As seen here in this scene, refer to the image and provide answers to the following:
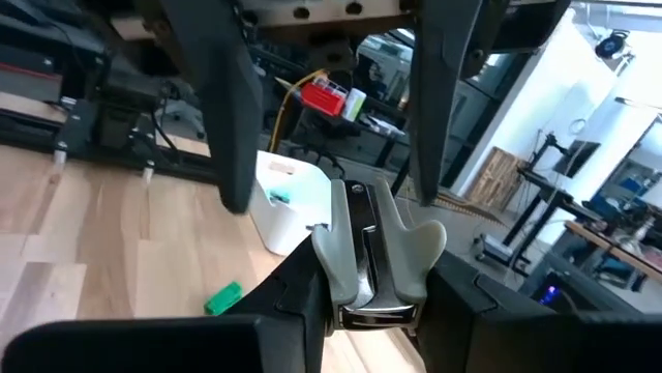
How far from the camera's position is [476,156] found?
5073 mm

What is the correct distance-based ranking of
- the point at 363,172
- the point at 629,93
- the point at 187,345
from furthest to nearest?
the point at 629,93, the point at 363,172, the point at 187,345

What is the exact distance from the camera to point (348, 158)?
174.03 inches

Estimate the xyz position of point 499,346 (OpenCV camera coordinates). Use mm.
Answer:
(25, 25, 52)

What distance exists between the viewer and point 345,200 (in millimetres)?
111

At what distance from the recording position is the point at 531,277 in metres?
2.71

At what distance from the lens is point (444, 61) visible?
4.08 inches

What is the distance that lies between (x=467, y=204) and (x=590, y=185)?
1709mm

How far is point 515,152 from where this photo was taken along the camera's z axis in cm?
495.3

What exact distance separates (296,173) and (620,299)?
2.68m

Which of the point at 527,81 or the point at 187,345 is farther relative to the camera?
the point at 527,81

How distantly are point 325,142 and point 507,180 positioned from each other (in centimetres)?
317.1

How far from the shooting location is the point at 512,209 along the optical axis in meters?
5.25

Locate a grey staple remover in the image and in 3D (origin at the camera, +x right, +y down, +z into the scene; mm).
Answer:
(368,258), at (8, 20, 91)

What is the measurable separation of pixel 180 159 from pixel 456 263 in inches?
22.59

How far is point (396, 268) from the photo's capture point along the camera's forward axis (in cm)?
8.7

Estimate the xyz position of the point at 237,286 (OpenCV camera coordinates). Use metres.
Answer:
(-0.107, 0.106, 0.356)

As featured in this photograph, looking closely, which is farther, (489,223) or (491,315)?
(489,223)
